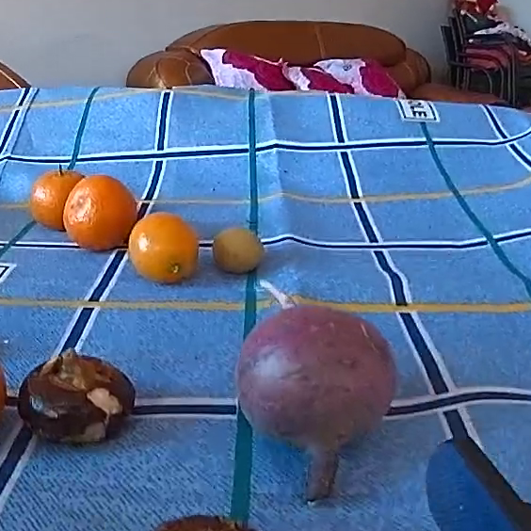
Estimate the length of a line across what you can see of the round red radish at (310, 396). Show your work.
Real size ~ 4.8 cm
Edge pixels: (261, 433), (384, 341)
Size in pixels = sqrt((384 - 261)**2 + (433 - 341)**2) = 154 px
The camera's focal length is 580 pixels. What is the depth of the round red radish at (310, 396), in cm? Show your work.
Depth = focal length * real size / size in pixels = 580 * 4.8 / 154 = 18.1 cm
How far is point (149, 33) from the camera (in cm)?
283.8
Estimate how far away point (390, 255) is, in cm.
32.8
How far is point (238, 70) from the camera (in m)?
2.537
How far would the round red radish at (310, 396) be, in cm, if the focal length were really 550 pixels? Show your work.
Depth = focal length * real size / size in pixels = 550 * 4.8 / 154 = 17.1 cm
